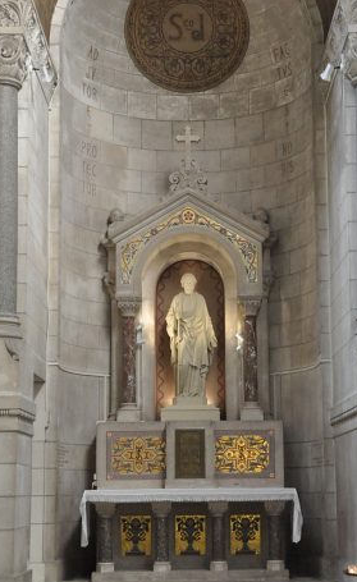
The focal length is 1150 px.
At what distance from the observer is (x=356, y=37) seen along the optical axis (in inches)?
557

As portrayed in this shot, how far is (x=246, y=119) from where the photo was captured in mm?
18873

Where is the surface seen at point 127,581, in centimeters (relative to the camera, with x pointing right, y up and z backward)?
(-68, -387, -1545)

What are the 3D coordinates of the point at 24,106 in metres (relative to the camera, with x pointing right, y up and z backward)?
(-1.97, 2.36, -14.74)

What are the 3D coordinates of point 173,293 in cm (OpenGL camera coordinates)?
(-8, -4, -1848)

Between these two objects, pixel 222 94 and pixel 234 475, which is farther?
pixel 222 94

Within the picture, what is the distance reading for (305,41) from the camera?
1780 cm

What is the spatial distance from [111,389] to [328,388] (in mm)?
3551

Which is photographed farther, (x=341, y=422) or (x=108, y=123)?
(x=108, y=123)

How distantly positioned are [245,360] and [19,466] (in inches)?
191

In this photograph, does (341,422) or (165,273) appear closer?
(341,422)

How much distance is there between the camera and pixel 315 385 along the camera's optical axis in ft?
54.7

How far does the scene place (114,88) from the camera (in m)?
18.7

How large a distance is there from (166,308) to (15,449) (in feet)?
17.8

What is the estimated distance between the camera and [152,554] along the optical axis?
626 inches

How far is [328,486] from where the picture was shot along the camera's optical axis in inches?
634

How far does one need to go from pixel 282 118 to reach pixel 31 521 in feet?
24.3

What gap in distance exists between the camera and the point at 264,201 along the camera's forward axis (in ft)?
60.7

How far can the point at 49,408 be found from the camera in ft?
53.1

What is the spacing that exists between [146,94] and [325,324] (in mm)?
5280

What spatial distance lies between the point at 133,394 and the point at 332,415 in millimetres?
3148
